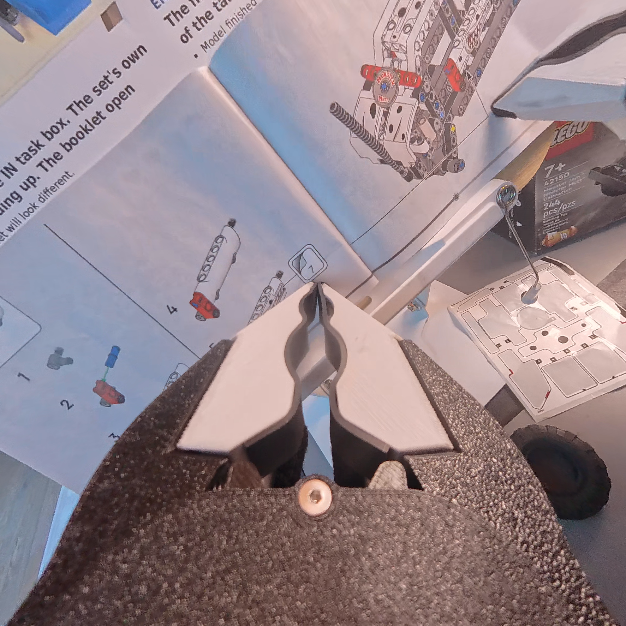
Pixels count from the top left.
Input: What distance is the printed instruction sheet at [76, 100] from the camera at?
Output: 120 millimetres.
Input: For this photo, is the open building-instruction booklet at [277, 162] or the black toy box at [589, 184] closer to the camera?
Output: The open building-instruction booklet.
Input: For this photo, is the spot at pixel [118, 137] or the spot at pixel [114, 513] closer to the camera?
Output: The spot at pixel [114, 513].
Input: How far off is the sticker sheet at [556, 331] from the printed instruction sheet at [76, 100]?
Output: 343 millimetres.
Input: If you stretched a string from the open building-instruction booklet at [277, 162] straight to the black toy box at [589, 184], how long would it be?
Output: 267 millimetres.
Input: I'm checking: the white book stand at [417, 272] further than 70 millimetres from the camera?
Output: Yes.
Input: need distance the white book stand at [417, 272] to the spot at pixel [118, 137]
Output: 146 millimetres.
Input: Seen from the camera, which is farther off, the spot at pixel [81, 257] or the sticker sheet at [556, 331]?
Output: The sticker sheet at [556, 331].
